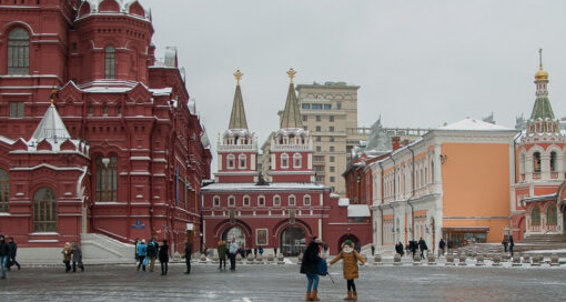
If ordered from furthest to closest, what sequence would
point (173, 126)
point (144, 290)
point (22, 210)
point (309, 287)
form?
point (173, 126) > point (22, 210) > point (144, 290) > point (309, 287)

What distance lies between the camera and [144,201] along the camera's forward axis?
49.5 meters

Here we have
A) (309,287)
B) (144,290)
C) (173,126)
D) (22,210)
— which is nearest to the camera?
(309,287)

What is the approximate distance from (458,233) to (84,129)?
30.3 m

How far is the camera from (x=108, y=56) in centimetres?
5272

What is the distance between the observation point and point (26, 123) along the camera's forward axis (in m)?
50.0

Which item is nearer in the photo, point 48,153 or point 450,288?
point 450,288

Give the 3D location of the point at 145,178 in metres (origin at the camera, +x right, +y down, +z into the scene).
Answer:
(-8.35, 1.66, 49.47)

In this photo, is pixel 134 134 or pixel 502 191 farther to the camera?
pixel 502 191

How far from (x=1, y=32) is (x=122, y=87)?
26.4ft

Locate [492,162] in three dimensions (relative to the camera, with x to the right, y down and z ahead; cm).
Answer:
(1665, 93, 6428)

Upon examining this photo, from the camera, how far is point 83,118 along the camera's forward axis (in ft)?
162

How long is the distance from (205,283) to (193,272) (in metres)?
8.50

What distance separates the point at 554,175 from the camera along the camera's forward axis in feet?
203

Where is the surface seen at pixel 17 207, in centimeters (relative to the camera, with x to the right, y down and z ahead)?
(-1464, 309, 4485)

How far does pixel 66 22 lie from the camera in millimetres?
52998

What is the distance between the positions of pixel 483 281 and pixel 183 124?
44.6 metres

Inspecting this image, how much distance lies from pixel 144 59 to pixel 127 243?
12959mm

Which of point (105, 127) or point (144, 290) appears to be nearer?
point (144, 290)

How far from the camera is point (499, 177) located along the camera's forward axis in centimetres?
6428

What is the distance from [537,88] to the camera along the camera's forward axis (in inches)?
2515

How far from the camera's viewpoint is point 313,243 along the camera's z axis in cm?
1775

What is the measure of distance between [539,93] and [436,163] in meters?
9.84
